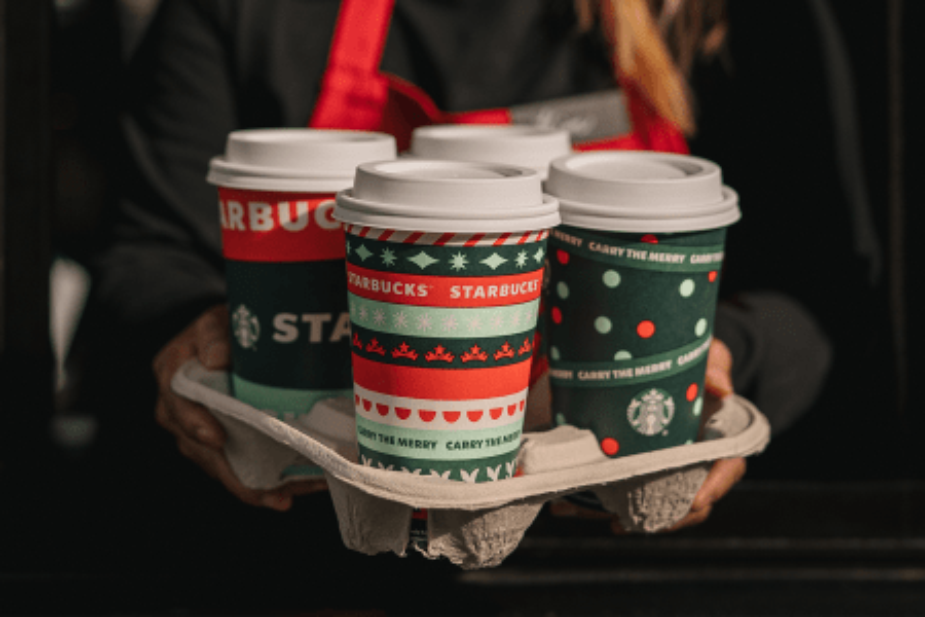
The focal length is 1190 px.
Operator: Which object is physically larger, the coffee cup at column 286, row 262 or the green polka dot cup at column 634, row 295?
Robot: the coffee cup
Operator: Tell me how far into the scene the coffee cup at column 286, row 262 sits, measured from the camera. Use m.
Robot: approx. 0.548 metres
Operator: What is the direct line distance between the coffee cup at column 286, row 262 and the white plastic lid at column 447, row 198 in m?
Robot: approx. 0.103 metres
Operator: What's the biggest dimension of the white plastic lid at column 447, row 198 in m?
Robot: approx. 0.090 metres
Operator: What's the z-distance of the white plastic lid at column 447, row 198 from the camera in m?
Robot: approx. 0.481 metres
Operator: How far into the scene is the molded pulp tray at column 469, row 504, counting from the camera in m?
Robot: approx. 0.492 metres
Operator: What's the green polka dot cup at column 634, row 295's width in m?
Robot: approx. 0.076 metres
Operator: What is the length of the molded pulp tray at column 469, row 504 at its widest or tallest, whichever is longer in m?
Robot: approx. 0.234 metres
